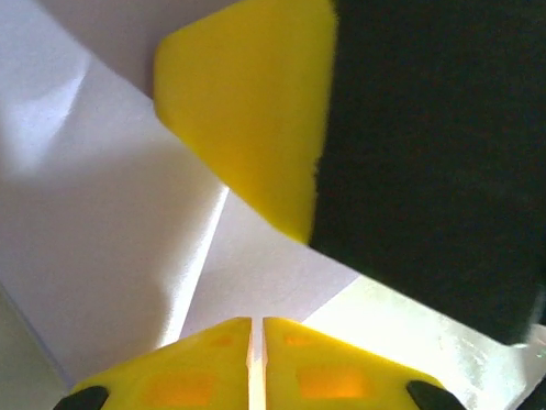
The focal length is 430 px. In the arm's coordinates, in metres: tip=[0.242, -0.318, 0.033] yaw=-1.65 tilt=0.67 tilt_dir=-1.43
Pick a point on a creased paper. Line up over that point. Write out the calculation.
Creased paper: at (97, 201)
Going straight down, the gripper lands at: (216, 305)
Gap right in the image ~ -0.025 m
Gap up in the image ~ 0.033 m
Image right, in the arm's axes = (cos(yaw), sin(yaw)) = (cos(-1.65), sin(-1.65)) = (-0.079, -0.997)
Image up, in the arm's axes = (-sin(yaw), cos(yaw)) = (0.997, -0.079)
Move = gap right * image right + gap up * image up = -0.025 * (-0.079, -0.997) + 0.033 * (0.997, -0.079) = (0.035, 0.022) m
Target = tip + move = (0.242, -0.318) + (0.035, 0.022) = (0.277, -0.296) m
Distance to move = sqrt(0.035**2 + 0.022**2) = 0.041 m
Lined up already (within 0.02 m)? 0.041 >= 0.02, so no
